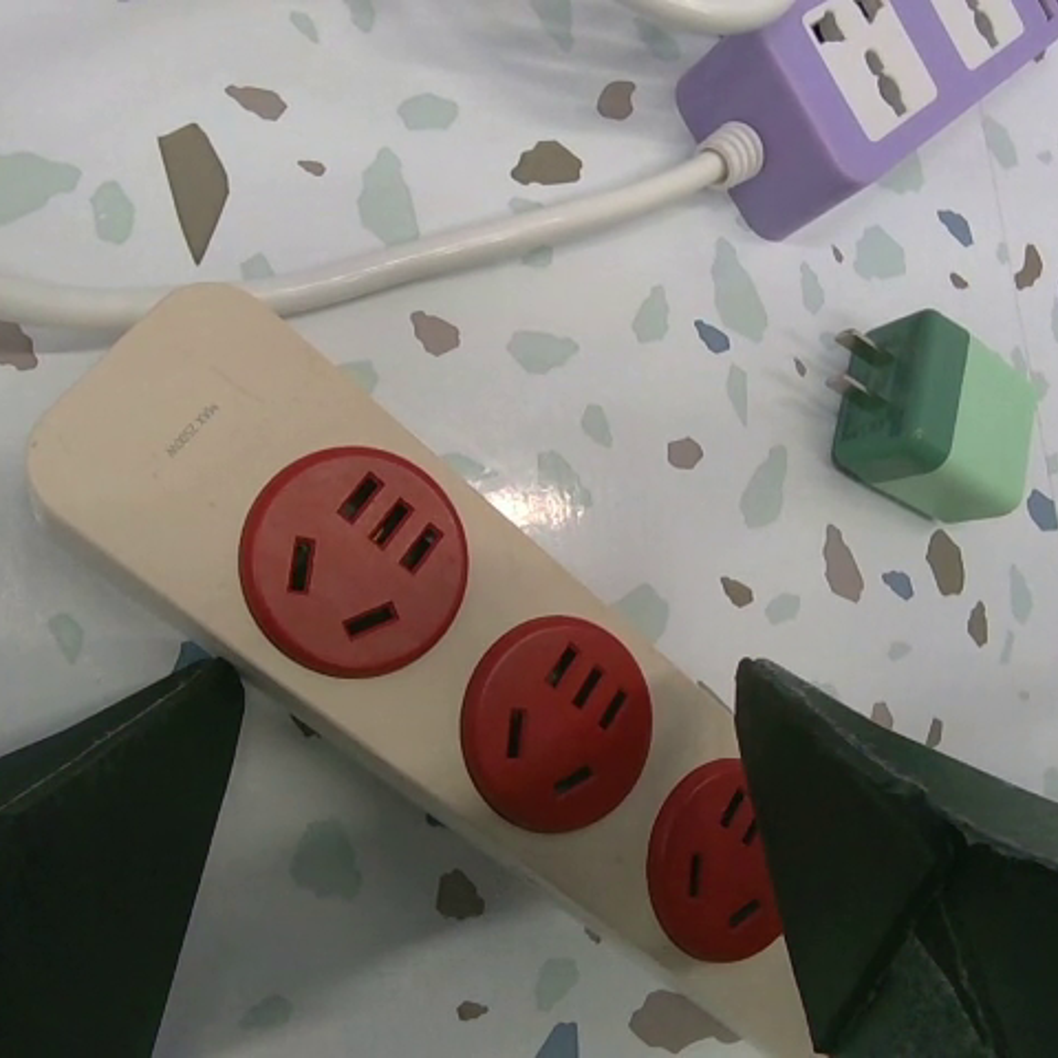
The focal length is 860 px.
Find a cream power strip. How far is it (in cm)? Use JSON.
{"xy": [217, 463], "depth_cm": 12.5}
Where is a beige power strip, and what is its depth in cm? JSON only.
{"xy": [153, 457], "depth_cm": 12.1}
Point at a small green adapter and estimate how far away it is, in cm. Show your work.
Position in the image: (937, 408)
Edges: (930, 516), (939, 313)
Apparent span = sqrt((939 - 930)^2 + (516 - 313)^2) = 203 px
Actual span ≈ 5.3 cm
Distance = focal length * actual span / apparent span = 860 * 5.3 / 203 = 22.5 cm
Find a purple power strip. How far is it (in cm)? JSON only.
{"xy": [838, 93], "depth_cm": 19.9}
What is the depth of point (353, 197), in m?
0.174
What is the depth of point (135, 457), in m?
0.120
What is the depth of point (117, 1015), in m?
0.103
